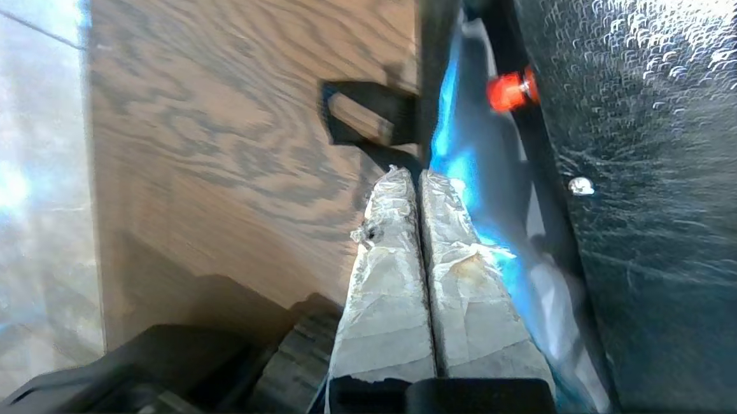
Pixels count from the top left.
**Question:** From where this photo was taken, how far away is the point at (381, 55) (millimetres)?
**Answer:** 329 millimetres.

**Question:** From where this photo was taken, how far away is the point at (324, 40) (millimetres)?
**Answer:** 344 millimetres.

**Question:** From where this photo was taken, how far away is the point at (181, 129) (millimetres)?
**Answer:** 449 millimetres.

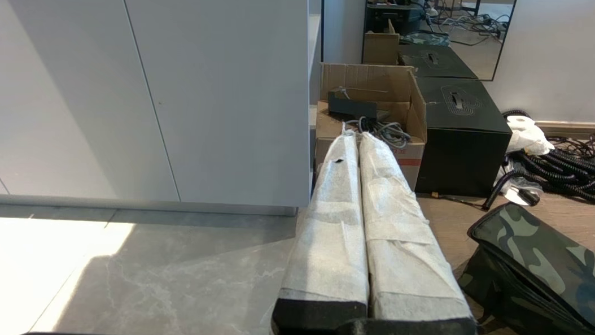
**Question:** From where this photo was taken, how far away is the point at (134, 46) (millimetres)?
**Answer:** 750 millimetres.

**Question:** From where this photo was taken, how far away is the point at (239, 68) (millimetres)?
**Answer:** 747 millimetres.

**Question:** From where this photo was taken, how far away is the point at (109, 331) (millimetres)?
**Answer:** 824 millimetres.

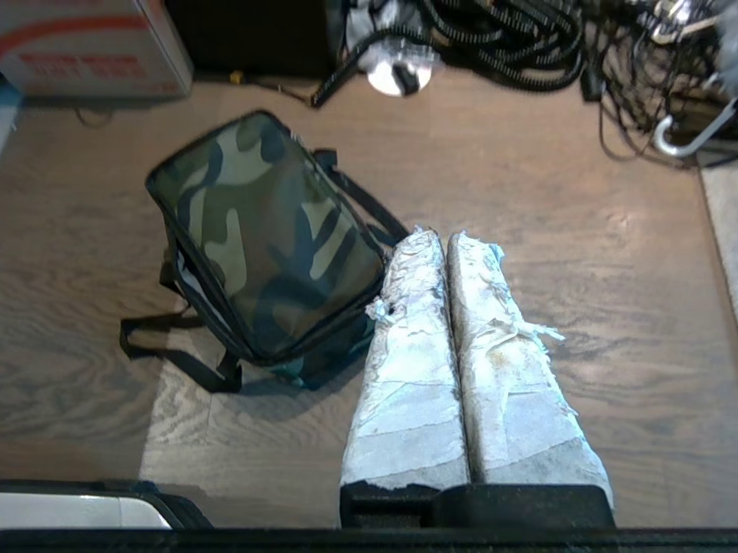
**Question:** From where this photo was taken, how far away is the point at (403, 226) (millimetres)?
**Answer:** 790 millimetres.

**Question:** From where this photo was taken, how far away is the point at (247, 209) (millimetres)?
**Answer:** 620 millimetres.

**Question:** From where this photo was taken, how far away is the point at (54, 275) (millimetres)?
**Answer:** 798 millimetres.

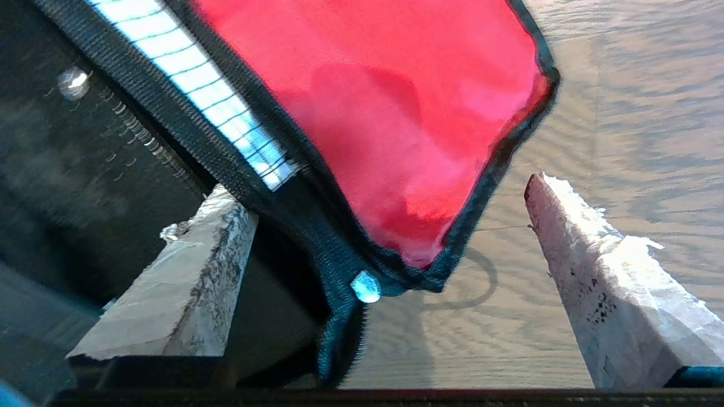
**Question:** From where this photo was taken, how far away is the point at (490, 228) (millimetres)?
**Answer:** 285 millimetres.

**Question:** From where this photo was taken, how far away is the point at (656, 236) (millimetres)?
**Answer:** 276 millimetres.

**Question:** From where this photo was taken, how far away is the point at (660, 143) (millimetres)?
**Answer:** 248 millimetres.

